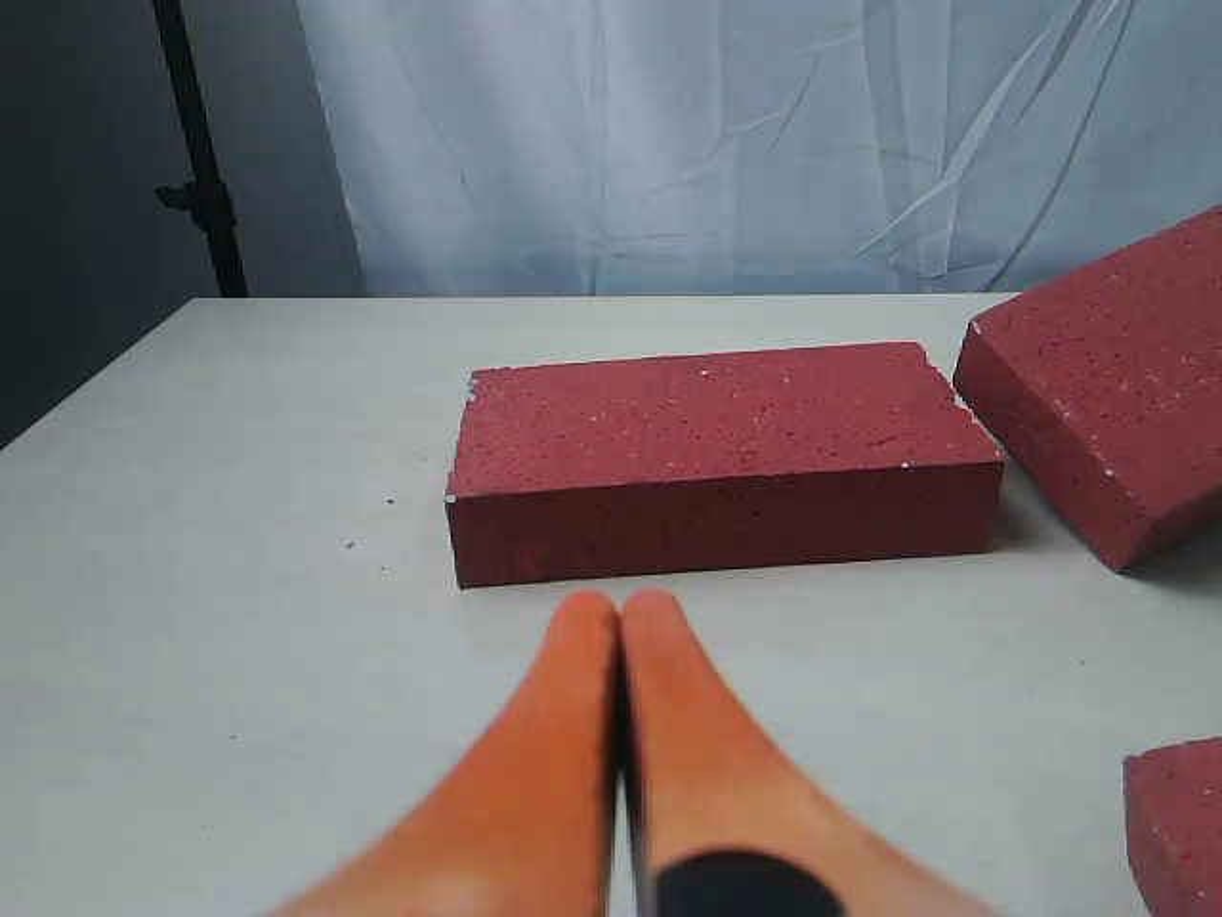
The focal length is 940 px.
Seen from the camera, the lone flat brick at (x=716, y=461) lies at a depth of 404 mm.
Measured end to end, the lone flat brick at (x=716, y=461) is approximately 234 mm.
Along the camera's viewing axis, the black stand pole at (x=201, y=155) is 733 mm out.
